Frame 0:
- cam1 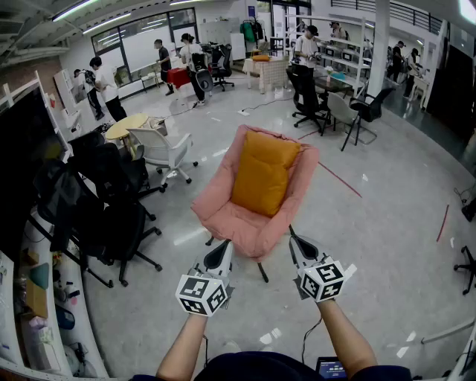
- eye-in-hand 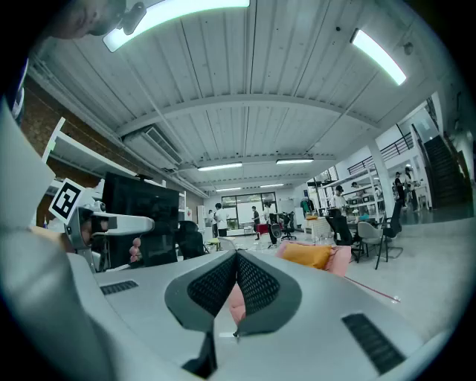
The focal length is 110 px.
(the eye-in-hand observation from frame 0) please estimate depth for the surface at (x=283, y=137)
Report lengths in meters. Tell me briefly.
Looks like 2.52 m.

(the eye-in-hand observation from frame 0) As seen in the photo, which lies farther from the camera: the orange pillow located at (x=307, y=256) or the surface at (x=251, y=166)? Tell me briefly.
The surface at (x=251, y=166) is the more distant one.

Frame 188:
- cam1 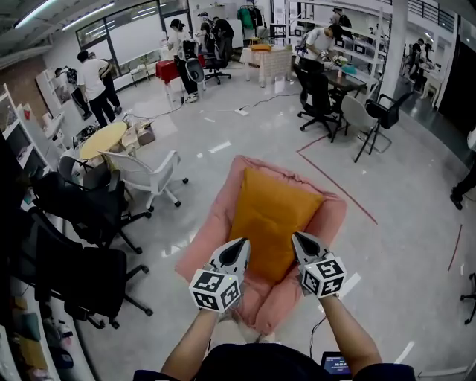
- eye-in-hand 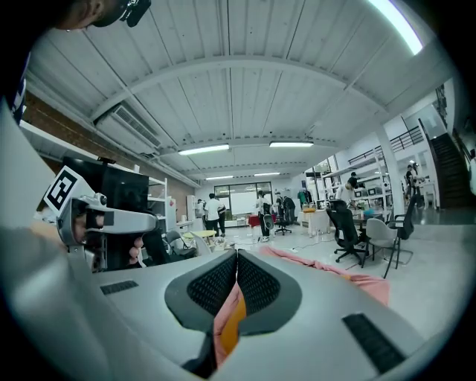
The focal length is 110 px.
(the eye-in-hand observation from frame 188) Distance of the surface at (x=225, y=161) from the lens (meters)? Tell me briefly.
4.12 m, roughly.

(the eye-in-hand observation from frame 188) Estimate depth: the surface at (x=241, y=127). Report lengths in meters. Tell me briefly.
Looks like 2.33 m.

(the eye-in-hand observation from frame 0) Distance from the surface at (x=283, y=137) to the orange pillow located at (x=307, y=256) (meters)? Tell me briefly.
My estimate is 2.69 m.

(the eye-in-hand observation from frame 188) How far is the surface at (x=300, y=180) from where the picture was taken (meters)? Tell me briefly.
The depth is 4.91 m.

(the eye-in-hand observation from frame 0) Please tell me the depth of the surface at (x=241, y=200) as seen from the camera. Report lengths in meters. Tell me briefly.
I'd say 5.08 m.

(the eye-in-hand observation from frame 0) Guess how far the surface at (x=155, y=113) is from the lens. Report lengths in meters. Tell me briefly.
1.34 m, roughly.

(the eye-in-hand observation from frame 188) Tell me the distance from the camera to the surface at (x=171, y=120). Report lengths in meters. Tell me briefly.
1.82 m from the camera.

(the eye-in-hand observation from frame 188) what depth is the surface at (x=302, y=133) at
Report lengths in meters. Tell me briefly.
It's about 2.59 m away.

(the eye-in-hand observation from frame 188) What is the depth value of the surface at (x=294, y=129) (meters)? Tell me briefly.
The depth is 2.46 m.

